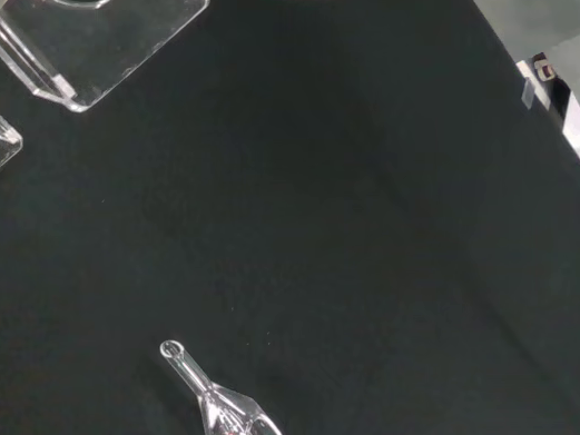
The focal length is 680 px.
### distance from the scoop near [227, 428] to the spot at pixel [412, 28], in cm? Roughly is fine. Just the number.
46

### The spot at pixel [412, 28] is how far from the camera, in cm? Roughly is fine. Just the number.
70

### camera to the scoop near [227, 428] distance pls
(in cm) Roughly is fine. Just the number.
41

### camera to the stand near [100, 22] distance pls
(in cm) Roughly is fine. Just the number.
21

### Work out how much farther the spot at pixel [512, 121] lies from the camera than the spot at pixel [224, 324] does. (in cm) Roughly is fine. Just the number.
36

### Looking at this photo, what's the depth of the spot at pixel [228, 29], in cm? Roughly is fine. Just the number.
51

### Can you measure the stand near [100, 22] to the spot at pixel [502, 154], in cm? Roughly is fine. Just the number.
63

